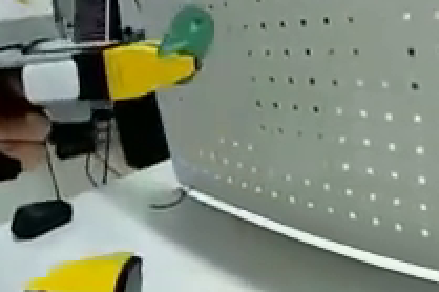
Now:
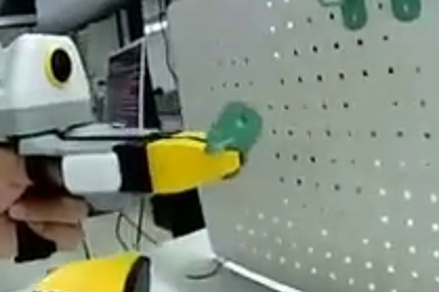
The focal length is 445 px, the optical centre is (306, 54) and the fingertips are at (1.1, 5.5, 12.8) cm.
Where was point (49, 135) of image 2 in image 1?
[12, 50]
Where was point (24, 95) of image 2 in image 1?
out of view
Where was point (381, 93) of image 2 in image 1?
[339, 10]
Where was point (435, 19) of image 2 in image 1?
out of view
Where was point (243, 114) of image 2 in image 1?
[197, 17]
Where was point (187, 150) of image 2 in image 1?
[144, 55]
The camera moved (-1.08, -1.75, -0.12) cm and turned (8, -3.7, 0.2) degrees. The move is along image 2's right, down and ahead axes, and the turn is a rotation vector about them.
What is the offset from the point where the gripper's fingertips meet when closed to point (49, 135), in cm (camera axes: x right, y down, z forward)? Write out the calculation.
Same point in image 1: (12, 50)
Lens distortion: too large to triangulate
Depth: about 23.8 cm
Right of the camera: about -15.8 cm
Down from the camera: about 5.0 cm
From the fingertips = (right, down, depth) - fingertips = (-15.8, 5.0, 23.8) - (1.1, 5.5, 12.8) = (-16.9, -0.5, 11.0) cm
Is that point where the fingertips would close? no
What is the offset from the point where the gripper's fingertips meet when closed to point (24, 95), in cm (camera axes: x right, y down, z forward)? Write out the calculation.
Same point in image 1: out of view, so can't triangulate
Depth: about 22.7 cm
Right of the camera: about -16.9 cm
Down from the camera: about 2.5 cm
From the fingertips = (right, down, depth) - fingertips = (-16.9, 2.5, 22.7) - (1.1, 5.5, 12.8) = (-18.0, -3.0, 9.9) cm
Is that point where the fingertips would close? no
